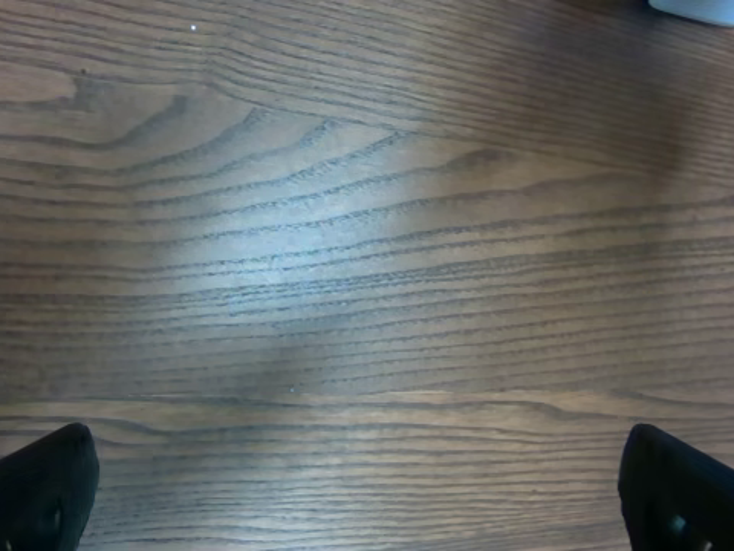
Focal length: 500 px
Depth comparison of the spot at (464, 211) and the spot at (641, 320): the farther is the spot at (641, 320).
From the viewpoint of this photo, the spot at (627, 386) is 11.0 inches away.
Weighing the spot at (225, 473) against the spot at (16, 524) for camera distance, the nearer is the spot at (16, 524).
Depth comparison of the spot at (464, 464) and the spot at (227, 423): the farther is the spot at (464, 464).
